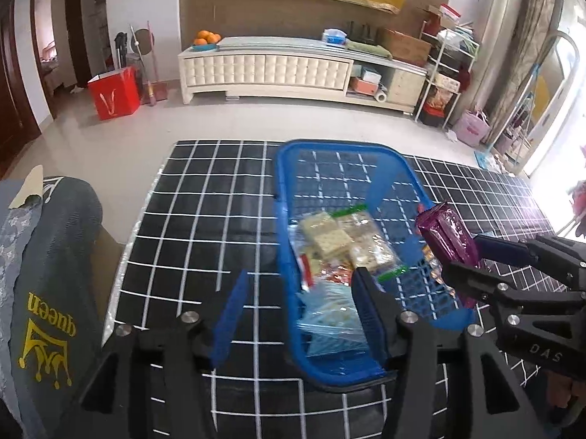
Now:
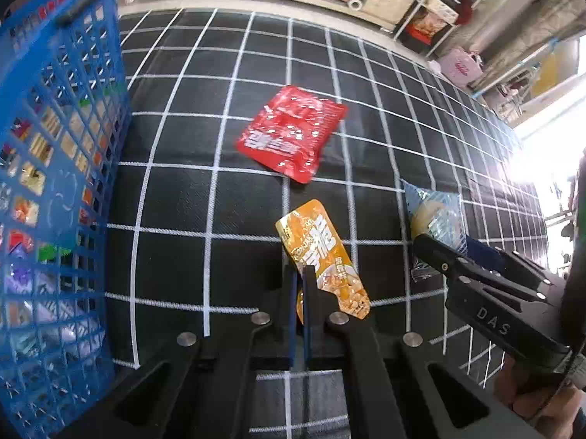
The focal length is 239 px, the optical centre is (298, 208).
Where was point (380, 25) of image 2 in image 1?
[402, 110]
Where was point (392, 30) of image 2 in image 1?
[412, 112]
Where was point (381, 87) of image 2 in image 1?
[450, 189]
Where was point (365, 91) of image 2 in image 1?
[445, 195]
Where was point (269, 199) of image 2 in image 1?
hidden
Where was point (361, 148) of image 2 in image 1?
hidden
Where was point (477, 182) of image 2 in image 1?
[503, 224]
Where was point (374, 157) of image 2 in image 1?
hidden
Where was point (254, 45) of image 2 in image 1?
hidden
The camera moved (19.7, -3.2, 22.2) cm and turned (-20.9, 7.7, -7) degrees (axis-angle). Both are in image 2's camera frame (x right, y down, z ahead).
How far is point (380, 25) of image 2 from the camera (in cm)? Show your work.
Match in image 1: (402, 110)
Lens distortion: too large to triangulate
Depth ≈ 109.3 cm
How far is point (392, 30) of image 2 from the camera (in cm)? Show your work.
Match in image 1: (412, 112)
Lens distortion: too large to triangulate
Depth ≈ 111.5 cm
